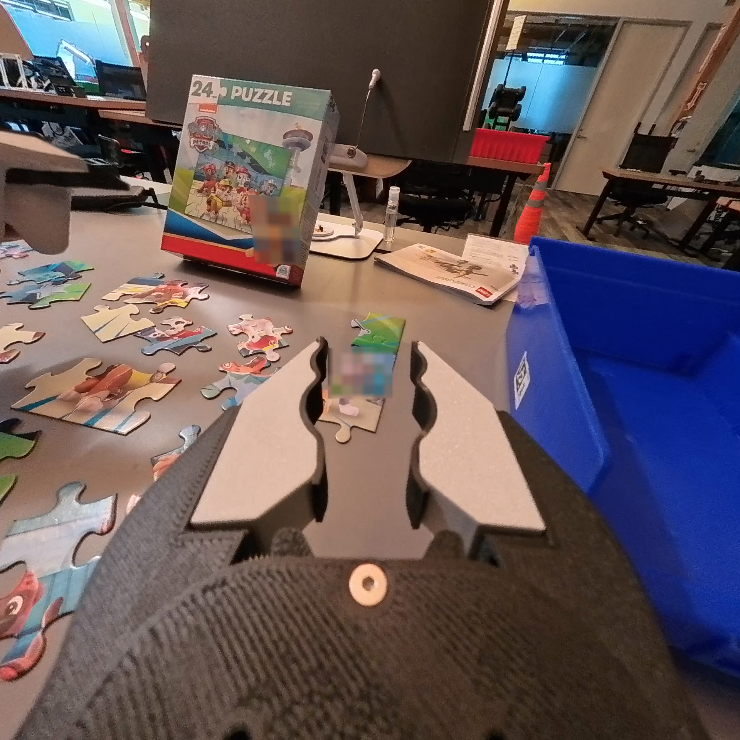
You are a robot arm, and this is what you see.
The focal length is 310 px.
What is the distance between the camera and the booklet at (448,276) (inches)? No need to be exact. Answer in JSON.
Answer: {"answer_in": 18}
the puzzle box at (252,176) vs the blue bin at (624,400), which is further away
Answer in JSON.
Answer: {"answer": "puzzle box"}
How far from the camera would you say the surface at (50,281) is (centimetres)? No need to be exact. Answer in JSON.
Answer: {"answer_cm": 35}
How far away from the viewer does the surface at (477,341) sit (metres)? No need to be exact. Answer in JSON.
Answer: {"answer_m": 0.34}
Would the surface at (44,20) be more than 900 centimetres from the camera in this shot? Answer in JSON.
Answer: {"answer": false}
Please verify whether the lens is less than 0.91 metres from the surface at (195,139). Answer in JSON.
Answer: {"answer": true}
